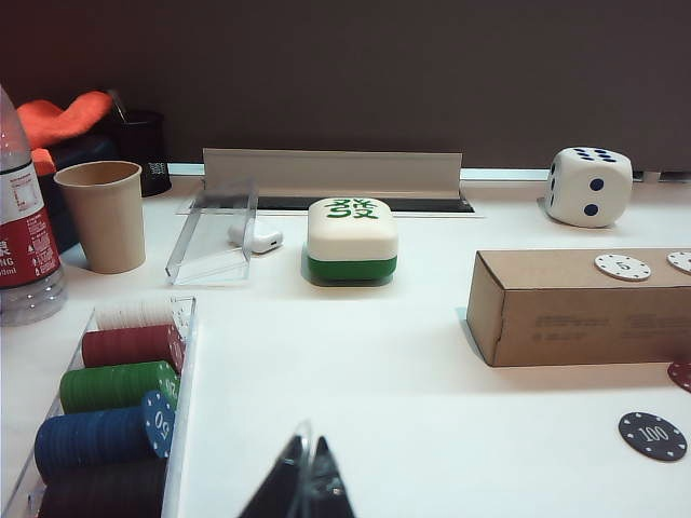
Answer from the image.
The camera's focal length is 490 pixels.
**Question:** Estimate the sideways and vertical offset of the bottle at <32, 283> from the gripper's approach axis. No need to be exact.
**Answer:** Left: 0.25 m, then down: 0.13 m.

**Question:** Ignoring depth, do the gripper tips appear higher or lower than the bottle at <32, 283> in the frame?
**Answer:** Lower.

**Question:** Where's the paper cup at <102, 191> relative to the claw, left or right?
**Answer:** Left.

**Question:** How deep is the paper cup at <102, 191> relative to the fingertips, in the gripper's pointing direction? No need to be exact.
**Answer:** 0.34 m.

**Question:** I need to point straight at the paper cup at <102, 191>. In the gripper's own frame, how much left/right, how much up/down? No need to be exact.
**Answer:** Left: 0.22 m, then down: 0.08 m.

